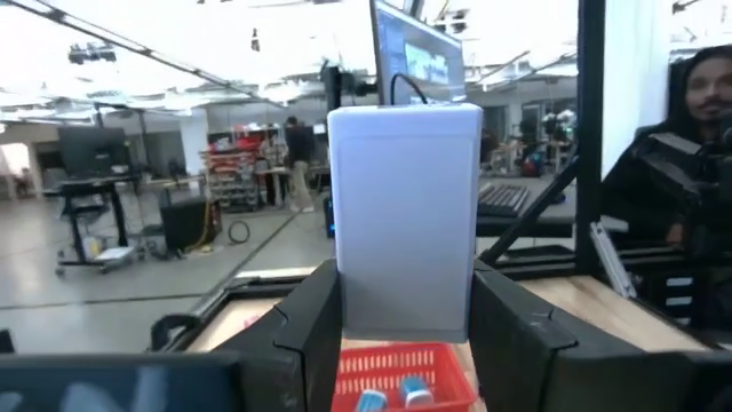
**Question:** how far is it pixel <76, 113> to the monitor at <418, 57>
Round it.
**Answer:** 16ft.

**Question:** how far is it pixel <245, 176> to pixel <340, 375>
Round it.
**Answer:** 16ft.

**Question:** how far is it pixel <479, 23> to pixel <255, 169>
Round it.
**Answer:** 11ft.

**Question:** how far is it pixel <579, 196> to pixel <133, 311>
Round it.
**Answer:** 10ft.

**Question:** Relative to the monitor at <418, 57>, how far back does pixel <255, 169> sit? Round it.
**Answer:** 13ft.

